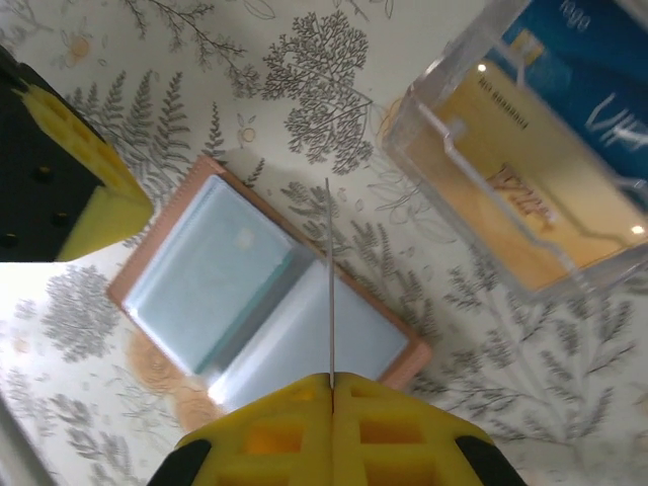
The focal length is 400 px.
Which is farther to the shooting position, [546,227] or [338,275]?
[338,275]

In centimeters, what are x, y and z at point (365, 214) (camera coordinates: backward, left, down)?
(-20.1, -1.9, -1.4)

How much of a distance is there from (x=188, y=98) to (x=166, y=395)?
0.172m

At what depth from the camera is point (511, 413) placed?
188 mm

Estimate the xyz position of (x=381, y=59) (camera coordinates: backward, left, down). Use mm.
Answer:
(-197, -27, -92)

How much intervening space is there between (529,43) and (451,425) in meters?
0.141

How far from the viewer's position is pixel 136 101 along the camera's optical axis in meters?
0.230

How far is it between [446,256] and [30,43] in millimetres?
284

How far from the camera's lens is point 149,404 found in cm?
23.4

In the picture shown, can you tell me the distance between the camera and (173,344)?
8.50 inches

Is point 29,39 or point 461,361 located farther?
point 29,39

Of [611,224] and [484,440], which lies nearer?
[484,440]

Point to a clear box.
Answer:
[435,153]

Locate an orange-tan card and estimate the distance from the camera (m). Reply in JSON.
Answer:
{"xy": [515, 192], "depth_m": 0.161}

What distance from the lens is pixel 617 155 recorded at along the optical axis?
5.59 inches

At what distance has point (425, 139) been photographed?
0.571ft

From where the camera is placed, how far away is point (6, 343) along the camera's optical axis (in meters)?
0.258

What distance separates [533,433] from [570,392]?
2.7cm

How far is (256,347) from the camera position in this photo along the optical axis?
0.205m
